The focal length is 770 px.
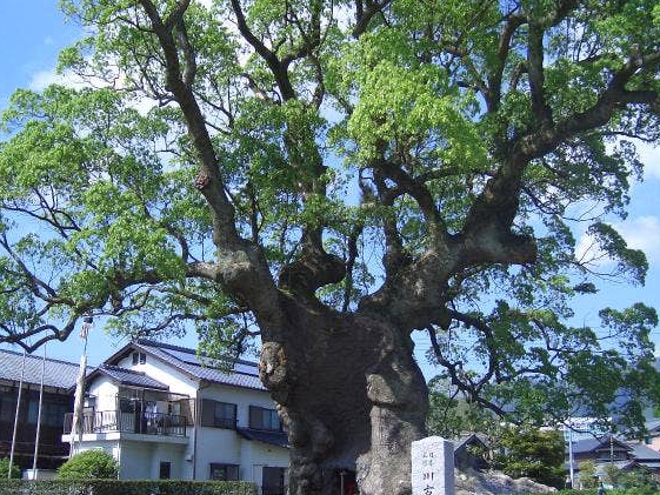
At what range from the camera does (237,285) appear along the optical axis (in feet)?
49.5

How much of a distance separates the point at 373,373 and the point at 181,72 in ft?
24.3

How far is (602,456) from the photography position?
160ft

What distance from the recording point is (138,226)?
46.8 feet

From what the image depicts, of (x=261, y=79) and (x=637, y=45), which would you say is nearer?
(x=637, y=45)

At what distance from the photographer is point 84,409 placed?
3166cm

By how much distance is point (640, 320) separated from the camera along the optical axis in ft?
56.6

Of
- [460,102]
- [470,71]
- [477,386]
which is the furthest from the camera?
[477,386]

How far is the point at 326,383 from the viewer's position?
55.0ft

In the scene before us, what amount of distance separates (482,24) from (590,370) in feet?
26.5

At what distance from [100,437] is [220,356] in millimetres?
14498

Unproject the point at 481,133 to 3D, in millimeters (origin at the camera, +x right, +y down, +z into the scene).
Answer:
(2947, -2215, 14896)

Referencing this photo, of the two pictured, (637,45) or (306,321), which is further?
(306,321)

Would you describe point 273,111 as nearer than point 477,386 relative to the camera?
Yes

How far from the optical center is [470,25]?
610 inches

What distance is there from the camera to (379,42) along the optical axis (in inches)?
548

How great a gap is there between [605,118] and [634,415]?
6689 mm

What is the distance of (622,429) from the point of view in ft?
56.6

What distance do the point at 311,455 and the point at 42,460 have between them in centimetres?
2112

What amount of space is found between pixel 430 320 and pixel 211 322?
16.6 feet

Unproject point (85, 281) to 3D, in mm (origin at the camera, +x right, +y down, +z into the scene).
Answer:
(-4456, 622, 14100)

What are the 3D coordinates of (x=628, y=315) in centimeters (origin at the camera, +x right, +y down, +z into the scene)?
(676, 154, 1727)

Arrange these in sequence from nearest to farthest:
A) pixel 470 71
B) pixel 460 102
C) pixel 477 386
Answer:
pixel 460 102, pixel 470 71, pixel 477 386
